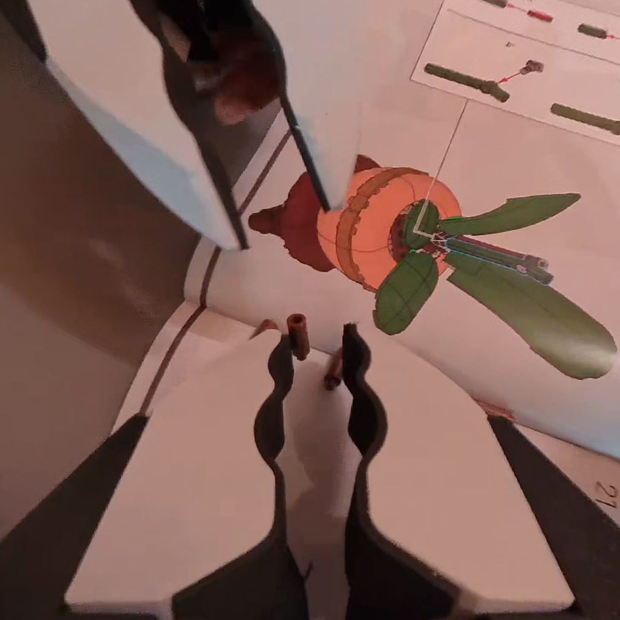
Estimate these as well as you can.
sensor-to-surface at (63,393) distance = 16.1 cm
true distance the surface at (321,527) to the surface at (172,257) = 10.7 cm
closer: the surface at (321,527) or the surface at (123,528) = the surface at (123,528)
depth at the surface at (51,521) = 7.0 cm
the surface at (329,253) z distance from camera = 17.3 cm
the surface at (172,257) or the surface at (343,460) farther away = the surface at (172,257)
